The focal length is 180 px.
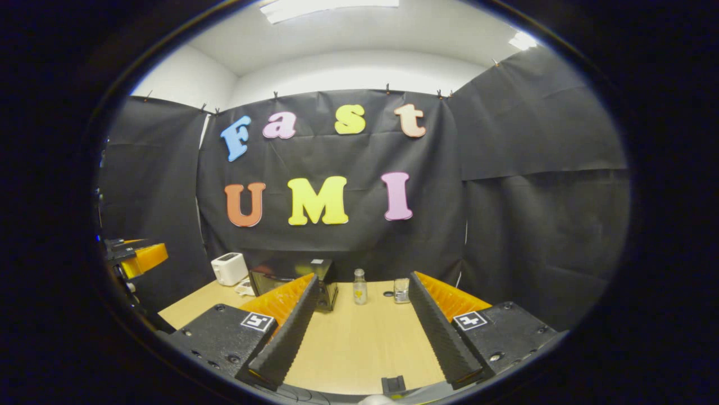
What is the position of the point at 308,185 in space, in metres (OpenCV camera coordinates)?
(-0.303, -0.141, 1.016)

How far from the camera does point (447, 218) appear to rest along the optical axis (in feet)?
3.323

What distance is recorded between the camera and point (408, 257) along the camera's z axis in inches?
39.46

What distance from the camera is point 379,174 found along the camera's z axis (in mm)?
1027

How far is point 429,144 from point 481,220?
2.029ft

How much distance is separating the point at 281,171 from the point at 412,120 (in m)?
0.946

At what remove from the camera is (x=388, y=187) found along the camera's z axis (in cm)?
100.8

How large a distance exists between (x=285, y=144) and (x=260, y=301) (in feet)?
3.719

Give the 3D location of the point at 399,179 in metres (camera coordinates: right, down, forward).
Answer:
(0.227, -0.180, 1.010)

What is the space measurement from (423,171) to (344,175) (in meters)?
0.473

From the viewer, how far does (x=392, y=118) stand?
1.055 meters

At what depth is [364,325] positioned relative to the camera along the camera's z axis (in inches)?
20.31

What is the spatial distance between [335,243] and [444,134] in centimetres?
108.9

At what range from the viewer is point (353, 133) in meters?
1.048

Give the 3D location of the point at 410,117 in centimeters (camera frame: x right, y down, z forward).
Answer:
(34.4, -69.7, 106.1)

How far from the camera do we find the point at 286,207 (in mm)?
998

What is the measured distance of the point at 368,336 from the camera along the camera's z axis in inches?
17.74

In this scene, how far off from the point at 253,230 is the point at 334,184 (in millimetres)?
609
